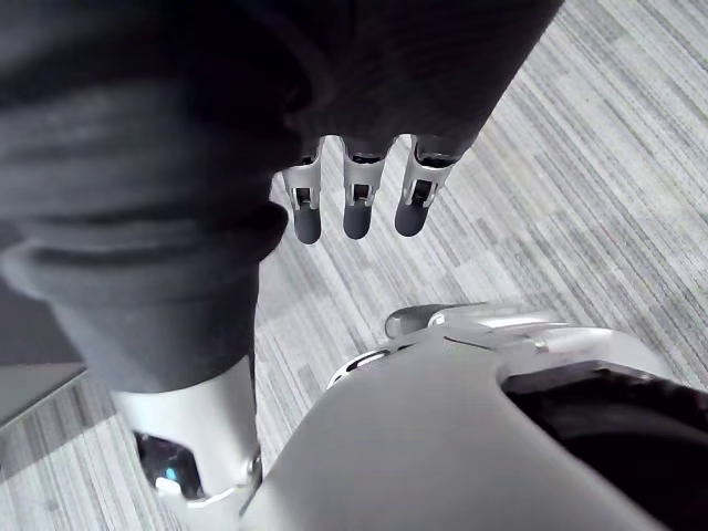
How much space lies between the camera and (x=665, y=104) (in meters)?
0.55

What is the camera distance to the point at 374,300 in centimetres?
63.1

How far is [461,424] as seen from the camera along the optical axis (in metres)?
0.09

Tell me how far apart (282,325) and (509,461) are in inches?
23.72

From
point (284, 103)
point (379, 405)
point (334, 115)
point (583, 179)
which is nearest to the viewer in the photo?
point (284, 103)

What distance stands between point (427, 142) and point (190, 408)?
0.10m

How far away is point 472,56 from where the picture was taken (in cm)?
6.8

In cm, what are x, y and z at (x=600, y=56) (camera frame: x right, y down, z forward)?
(45.3, -39.7, 59.1)

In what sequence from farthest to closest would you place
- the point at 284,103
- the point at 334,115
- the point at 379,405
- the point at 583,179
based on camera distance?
the point at 583,179 > the point at 379,405 > the point at 334,115 > the point at 284,103

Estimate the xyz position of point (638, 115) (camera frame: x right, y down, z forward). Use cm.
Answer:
(49.6, -27.8, 56.1)

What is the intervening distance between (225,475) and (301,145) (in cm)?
7.0

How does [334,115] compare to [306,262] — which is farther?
[306,262]

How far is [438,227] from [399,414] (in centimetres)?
56.4

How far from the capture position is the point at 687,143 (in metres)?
0.54

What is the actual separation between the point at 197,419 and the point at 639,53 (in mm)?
854

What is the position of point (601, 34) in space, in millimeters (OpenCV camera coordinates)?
(461, -441, 595)

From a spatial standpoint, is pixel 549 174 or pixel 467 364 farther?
pixel 549 174

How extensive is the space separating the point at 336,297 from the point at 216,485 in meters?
0.58

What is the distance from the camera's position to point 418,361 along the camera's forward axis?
4.84 inches

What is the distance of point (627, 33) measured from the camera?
1.911ft

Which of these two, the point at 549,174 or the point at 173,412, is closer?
the point at 173,412

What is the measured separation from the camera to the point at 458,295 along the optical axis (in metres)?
0.59

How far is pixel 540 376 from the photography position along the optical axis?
0.11 meters
